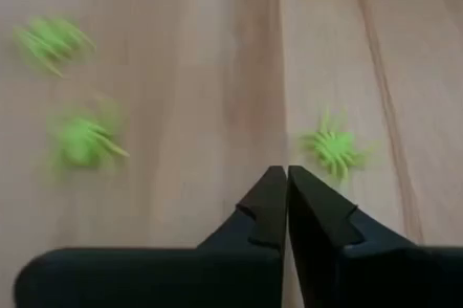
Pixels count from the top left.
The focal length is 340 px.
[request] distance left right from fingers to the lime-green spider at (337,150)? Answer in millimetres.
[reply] Right 24 millimetres
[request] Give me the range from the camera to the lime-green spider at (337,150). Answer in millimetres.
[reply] 132 millimetres
